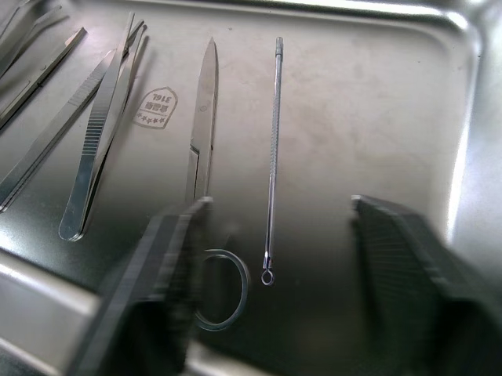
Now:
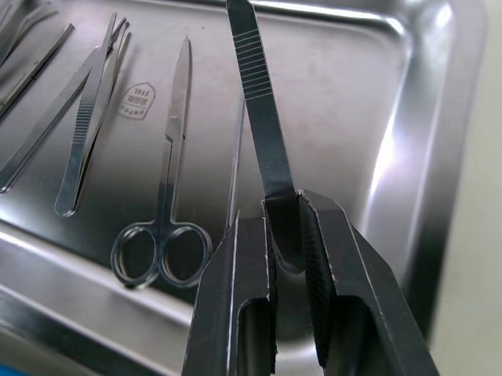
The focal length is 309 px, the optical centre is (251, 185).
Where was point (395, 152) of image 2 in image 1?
[473, 163]
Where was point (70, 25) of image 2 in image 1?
[83, 29]
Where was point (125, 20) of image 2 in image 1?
[143, 23]
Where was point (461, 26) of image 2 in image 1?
out of view
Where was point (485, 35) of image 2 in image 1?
out of view
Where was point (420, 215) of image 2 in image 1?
out of view
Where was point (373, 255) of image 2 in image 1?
on the gripper
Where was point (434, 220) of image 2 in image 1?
out of view
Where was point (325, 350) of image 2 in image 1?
on the gripper
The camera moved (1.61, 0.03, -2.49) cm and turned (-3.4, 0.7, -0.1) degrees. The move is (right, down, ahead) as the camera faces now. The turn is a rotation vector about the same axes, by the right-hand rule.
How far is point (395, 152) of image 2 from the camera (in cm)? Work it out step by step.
Same point in image 1: (473, 163)
Lens distortion: small
With the camera's turn undone = (473, 163) rotated by (3.4, -0.7, 0.1) degrees = (469, 145)
Disparity in x = 469 - 395 = 74 px
Pixels from centre = 469 - 251 = 218 px
Depth = (focal length · move right - pixels from centre · move ahead) / disparity = (309 · 1.61 - 218 · (-2.49)) / 74 = (497.49 - (-542.82)) / 74 = 1040.31 / 74 = 14.1 cm
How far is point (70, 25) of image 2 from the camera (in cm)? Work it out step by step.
Same point in image 1: (83, 29)
Lens distortion: small
With the camera's turn undone = (83, 29) rotated by (3.4, -0.7, 0.1) degrees = (73, 4)
Disparity in y = 4 - 25 = -21 px
Pixels from centre = 4 - 185 = -181 px
Depth = (focal length · move down - pixels from centre · move ahead) / disparity = (309 · 0.03 - (-181) · (-2.49)) / (-21) = (9.27 - 450.69) / (-21) = -441.42 / (-21) = 21.0 cm
